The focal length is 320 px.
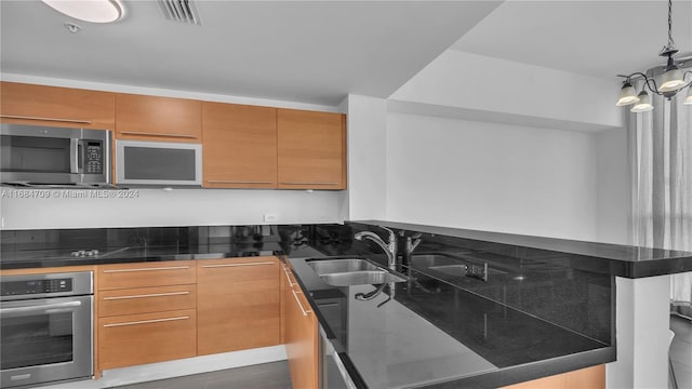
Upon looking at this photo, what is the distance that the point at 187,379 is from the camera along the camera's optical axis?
2275mm

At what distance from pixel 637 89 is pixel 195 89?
4937 mm

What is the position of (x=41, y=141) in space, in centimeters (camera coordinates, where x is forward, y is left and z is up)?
(215, 207, 36)

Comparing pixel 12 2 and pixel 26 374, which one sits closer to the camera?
pixel 12 2

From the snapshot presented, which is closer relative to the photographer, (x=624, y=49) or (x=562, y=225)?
(x=624, y=49)

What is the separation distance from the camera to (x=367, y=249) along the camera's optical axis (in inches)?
91.5

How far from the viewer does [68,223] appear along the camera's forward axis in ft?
8.18

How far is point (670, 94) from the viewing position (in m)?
2.19

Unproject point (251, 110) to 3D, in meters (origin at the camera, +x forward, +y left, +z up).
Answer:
(2.66, 0.79, 0.70)

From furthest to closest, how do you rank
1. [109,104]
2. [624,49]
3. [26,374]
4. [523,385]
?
[624,49] → [109,104] → [26,374] → [523,385]

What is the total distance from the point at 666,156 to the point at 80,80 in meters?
5.64

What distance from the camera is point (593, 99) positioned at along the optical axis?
3.65 m

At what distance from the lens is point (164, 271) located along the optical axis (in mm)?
2197

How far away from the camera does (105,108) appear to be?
2316 millimetres

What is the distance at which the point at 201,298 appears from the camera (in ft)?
7.47

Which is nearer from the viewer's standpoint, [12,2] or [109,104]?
[12,2]

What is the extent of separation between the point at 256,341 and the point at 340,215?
131 centimetres

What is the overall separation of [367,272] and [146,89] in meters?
2.35

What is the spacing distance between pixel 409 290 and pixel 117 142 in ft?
7.64

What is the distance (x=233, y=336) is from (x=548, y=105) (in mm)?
3784

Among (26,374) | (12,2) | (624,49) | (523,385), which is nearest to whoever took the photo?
(523,385)

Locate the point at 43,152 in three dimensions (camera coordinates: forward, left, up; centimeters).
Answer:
(216, 206, 28)

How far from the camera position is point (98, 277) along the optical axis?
2061mm
